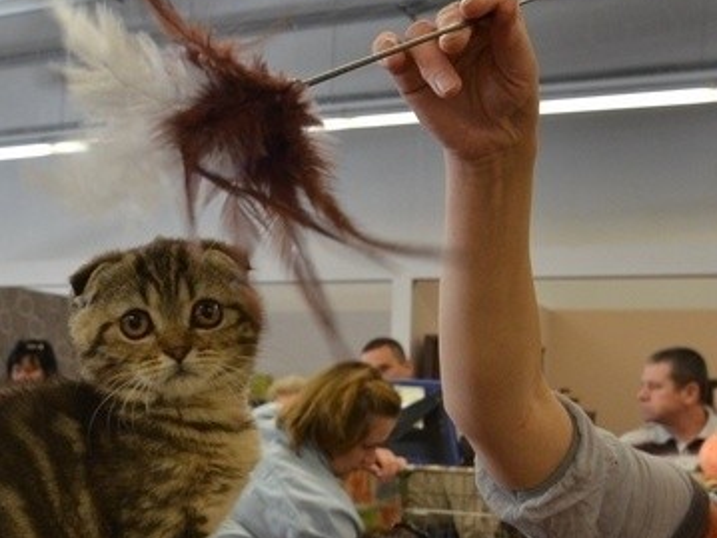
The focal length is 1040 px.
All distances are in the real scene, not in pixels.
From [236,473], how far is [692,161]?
4990 mm

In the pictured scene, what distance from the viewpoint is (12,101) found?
601 centimetres

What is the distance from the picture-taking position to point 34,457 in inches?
37.3

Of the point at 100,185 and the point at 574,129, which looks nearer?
the point at 100,185

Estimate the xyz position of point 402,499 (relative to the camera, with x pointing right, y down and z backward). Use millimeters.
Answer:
(115, 612, -2762)

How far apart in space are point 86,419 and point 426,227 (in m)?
2.77

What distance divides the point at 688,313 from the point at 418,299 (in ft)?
4.67

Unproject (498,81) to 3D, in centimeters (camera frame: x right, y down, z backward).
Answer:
(11, -15, -89)

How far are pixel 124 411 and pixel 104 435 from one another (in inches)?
1.2

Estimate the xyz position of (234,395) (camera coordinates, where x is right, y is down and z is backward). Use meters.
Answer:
(-0.12, 0.12, -1.01)

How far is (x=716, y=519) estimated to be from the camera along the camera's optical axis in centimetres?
119

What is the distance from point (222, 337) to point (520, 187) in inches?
12.2

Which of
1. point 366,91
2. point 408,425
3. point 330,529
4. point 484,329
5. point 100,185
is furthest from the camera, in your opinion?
point 366,91

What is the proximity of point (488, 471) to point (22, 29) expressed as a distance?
16.6ft

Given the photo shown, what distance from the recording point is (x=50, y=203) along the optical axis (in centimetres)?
87

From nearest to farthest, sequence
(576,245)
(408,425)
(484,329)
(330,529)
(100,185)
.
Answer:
1. (100,185)
2. (484,329)
3. (330,529)
4. (408,425)
5. (576,245)

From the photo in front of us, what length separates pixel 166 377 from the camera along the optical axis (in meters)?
0.96

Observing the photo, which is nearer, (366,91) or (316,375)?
(316,375)

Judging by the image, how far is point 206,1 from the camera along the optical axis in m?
2.63

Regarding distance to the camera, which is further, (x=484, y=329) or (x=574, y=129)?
(x=574, y=129)

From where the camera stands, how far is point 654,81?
418 cm

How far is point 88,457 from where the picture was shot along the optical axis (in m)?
0.96

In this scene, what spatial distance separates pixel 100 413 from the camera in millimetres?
988
